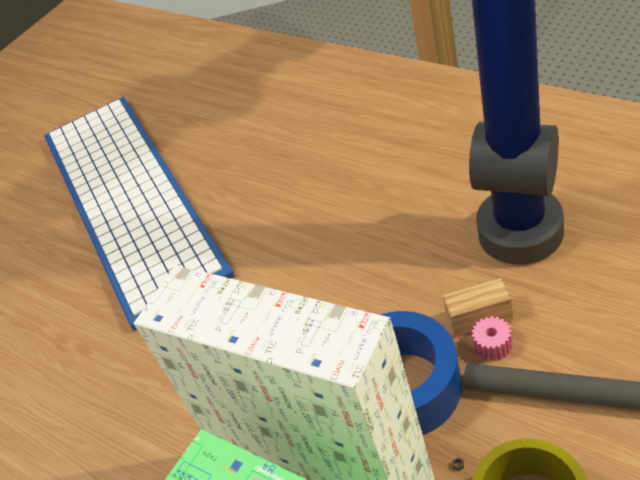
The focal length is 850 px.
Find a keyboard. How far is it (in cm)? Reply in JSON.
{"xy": [131, 205], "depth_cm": 108.9}
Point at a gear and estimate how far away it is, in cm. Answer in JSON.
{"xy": [492, 338], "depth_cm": 81.7}
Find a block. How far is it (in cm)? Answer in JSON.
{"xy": [477, 306], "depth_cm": 82.8}
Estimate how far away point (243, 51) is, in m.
1.30
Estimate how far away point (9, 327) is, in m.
1.01
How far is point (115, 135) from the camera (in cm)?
119.7
